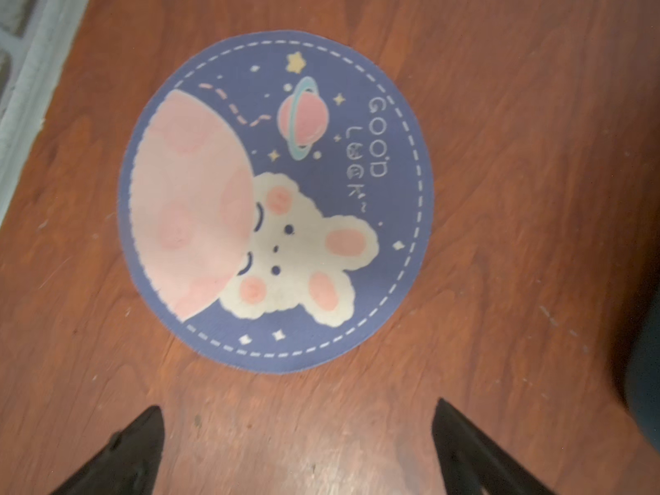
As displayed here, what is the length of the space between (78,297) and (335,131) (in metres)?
0.181

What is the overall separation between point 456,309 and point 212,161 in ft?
0.520

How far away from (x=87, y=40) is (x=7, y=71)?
0.057 m

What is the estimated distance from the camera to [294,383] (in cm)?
15.7

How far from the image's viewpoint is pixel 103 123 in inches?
6.23

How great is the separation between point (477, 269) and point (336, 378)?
0.096 m

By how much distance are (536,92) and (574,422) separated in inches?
6.63

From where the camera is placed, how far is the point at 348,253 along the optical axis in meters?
0.156

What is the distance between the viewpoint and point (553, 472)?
0.161 meters

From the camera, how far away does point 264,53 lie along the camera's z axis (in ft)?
0.521

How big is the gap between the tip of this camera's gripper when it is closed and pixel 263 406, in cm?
7.7

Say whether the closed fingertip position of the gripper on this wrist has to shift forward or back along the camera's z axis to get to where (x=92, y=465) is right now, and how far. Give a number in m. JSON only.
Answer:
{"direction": "back", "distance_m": 0.033}

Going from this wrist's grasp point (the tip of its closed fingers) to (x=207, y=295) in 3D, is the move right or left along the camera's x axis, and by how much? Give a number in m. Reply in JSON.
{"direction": "left", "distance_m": 0.061}

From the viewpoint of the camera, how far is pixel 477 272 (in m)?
0.162

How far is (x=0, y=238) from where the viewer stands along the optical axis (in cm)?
15.5

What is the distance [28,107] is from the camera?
0.158 m

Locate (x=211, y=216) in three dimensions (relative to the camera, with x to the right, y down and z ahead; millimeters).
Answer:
(-69, -16, 155)

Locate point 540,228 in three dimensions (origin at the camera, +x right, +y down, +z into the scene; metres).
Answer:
(0.113, -0.009, 0.164)

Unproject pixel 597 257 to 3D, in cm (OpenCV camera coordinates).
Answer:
(14.2, 0.5, 16.5)

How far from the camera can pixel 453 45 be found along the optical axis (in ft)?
0.543

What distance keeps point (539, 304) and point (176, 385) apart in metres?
0.210

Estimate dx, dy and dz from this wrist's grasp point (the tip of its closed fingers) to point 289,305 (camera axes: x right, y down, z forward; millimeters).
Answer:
(-14, -21, 61)
